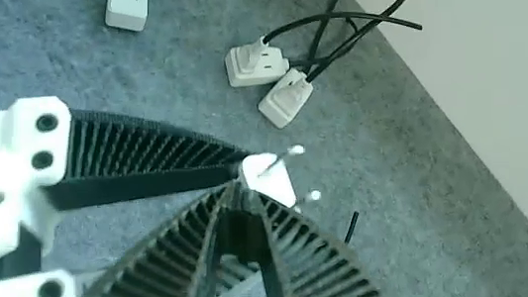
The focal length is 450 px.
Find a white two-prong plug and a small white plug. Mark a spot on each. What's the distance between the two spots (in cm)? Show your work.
White two-prong plug: at (253, 64), depth ≈ 36.9 cm
Small white plug: at (127, 3), depth ≈ 34.0 cm
Difference in the image plane ≈ 10.3 cm
Depth difference = 36.9 − 34.0 = 2.9 cm
Straight-line distance = √(difference in the image plane² + depth difference²) = √(10.3² + 2.9²) = 10.7 cm
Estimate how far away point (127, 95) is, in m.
0.337
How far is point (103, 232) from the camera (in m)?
0.301
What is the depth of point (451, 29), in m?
0.421
